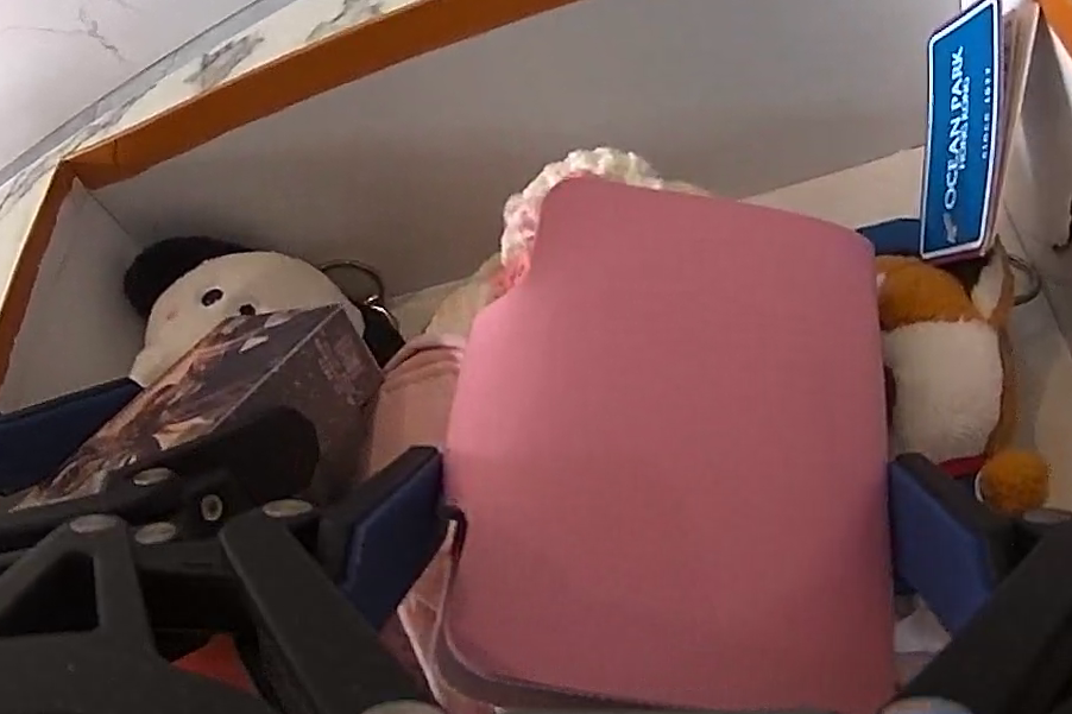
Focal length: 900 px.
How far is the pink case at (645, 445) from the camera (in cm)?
13.6
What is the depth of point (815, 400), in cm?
13.5
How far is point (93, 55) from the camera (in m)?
1.36
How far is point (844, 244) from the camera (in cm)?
15.8
